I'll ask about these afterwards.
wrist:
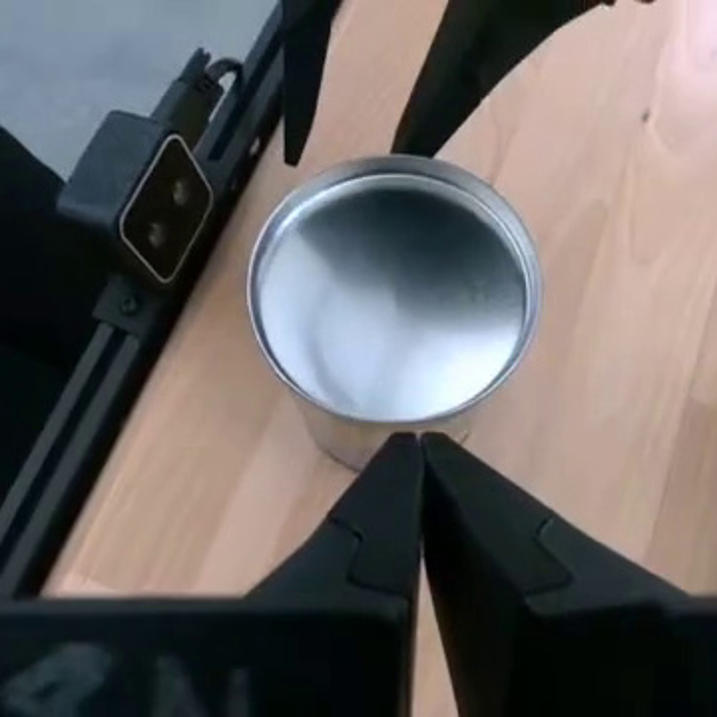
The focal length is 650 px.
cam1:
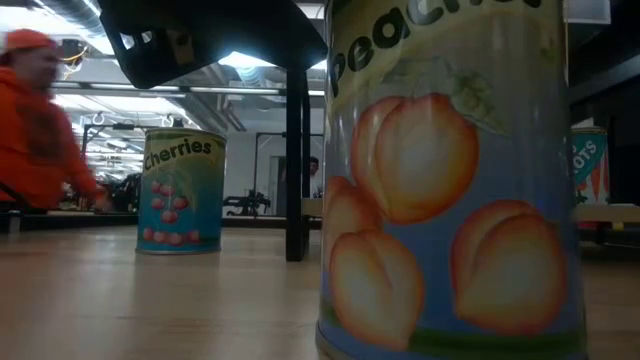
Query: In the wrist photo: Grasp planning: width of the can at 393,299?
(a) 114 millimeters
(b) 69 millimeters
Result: (b) 69 millimeters
